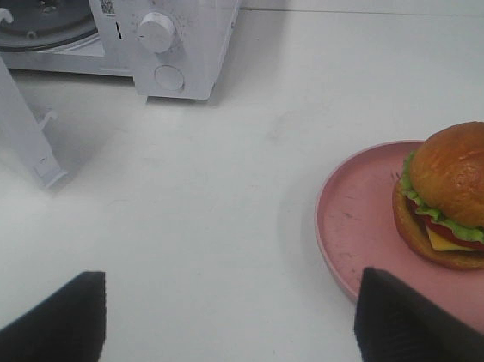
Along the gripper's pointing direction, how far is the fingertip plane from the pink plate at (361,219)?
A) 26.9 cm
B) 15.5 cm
A) 26.9 cm

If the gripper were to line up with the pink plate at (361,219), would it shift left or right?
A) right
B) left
A) right

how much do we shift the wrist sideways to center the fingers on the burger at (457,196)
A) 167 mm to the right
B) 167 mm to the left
A) 167 mm to the right

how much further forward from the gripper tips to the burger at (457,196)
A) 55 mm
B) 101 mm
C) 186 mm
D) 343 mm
C) 186 mm

